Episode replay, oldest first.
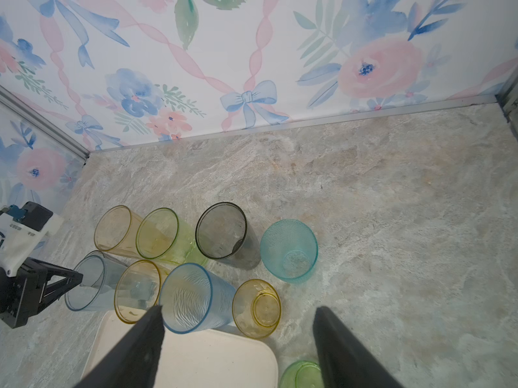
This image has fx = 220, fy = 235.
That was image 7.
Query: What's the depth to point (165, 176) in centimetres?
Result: 60.7 cm.
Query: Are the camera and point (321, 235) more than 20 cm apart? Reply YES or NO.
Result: YES.
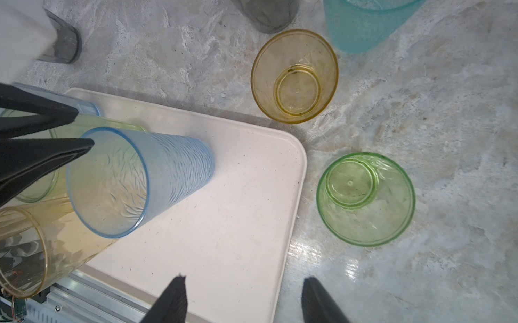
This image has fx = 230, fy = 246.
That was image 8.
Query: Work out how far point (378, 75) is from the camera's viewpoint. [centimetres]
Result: 26.1 cm.
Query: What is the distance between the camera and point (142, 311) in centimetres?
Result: 35.7 cm.
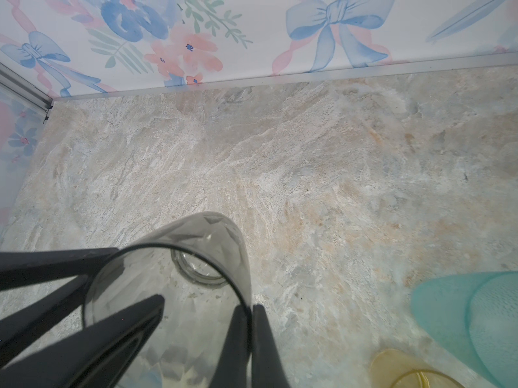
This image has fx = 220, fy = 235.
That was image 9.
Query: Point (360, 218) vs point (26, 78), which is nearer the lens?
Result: Point (360, 218).
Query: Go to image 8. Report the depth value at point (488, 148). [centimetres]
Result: 24.5 cm.
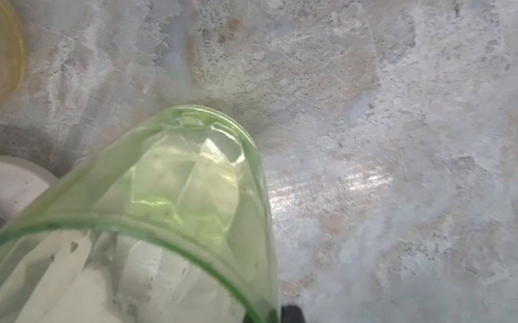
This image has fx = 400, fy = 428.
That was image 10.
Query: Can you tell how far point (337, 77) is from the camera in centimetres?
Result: 17.1 cm.
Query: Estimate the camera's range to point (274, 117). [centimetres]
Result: 18.0 cm.
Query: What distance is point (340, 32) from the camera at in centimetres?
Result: 16.3 cm.
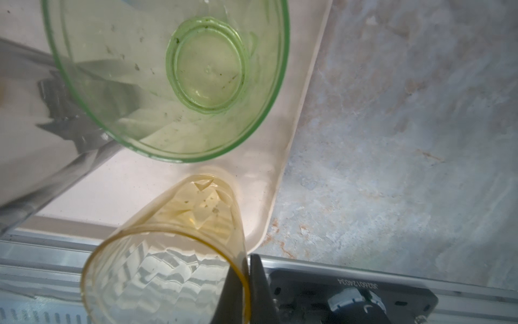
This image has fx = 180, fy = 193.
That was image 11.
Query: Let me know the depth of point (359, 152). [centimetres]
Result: 15.8 cm.
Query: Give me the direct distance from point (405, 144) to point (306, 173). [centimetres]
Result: 8.9 cm.
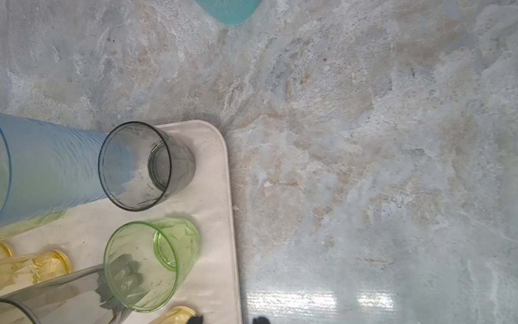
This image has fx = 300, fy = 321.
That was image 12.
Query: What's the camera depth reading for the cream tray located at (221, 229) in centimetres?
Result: 31.8 cm.
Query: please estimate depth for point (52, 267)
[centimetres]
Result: 33.9 cm.
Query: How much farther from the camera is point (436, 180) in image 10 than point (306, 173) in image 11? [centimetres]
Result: 2.5 cm.
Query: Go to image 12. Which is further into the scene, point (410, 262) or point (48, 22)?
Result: Point (48, 22).
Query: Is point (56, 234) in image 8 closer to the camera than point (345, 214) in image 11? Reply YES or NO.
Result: NO.
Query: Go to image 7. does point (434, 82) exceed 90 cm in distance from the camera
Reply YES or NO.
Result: NO.
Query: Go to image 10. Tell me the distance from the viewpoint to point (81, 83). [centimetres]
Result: 17.7 cm.
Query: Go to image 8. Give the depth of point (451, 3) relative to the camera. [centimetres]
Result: 24.1 cm.
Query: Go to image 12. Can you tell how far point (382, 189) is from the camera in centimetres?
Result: 29.3 cm.
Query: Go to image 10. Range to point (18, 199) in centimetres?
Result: 19.7 cm.
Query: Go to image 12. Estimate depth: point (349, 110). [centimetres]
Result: 29.9 cm.
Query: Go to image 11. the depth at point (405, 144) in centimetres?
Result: 15.7 cm.
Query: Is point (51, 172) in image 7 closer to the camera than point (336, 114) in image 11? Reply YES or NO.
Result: NO.
